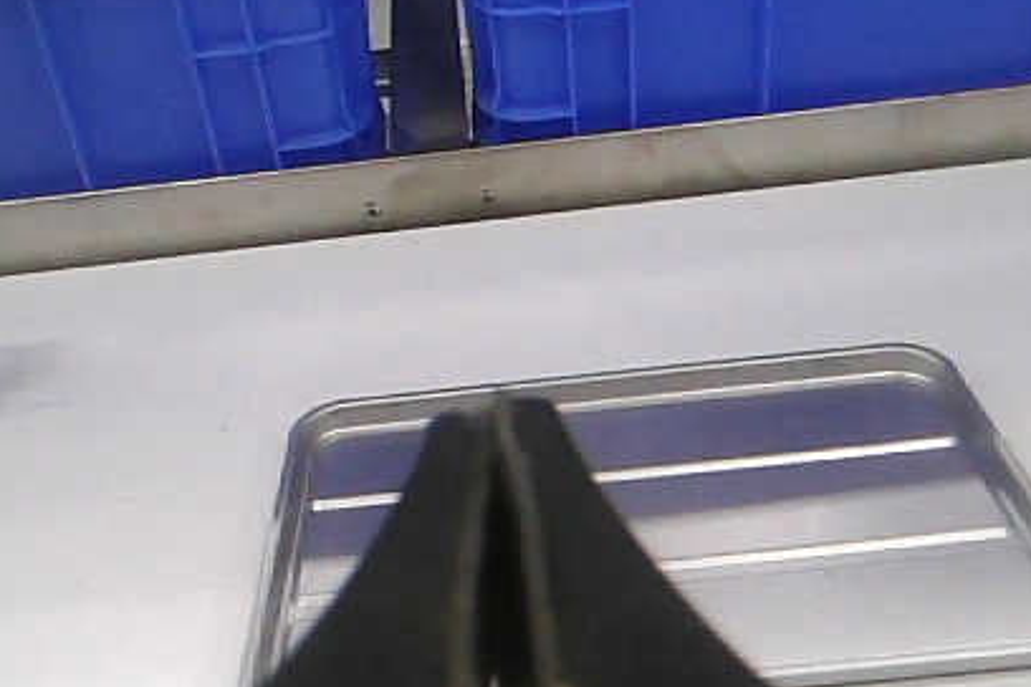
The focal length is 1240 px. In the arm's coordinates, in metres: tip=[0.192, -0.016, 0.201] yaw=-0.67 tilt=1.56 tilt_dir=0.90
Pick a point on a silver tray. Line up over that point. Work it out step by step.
Silver tray: pixel (683, 503)
Where the gripper would land: below the picture
Offset right in the picture ~ 0.043 m
Offset up in the picture ~ 0.238 m
Picture right, in the arm's axes = (cos(yaw), sin(yaw)) = (cos(-0.67), sin(-0.67)) = (0.784, -0.621)
Picture up, in the arm's axes = (-sin(yaw), cos(yaw)) = (0.621, 0.784)
Move = offset right * picture right + offset up * picture up = 0.043 * (0.784, -0.621) + 0.238 * (0.621, 0.784) = (0.182, 0.160) m
Goal = tip + move = (0.192, -0.016) + (0.182, 0.160) = (0.374, 0.144) m
Length of the move = sqrt(0.182**2 + 0.160**2) = 0.242 m
Already lined up (within 0.02 m)? 0.242 >= 0.02, so no
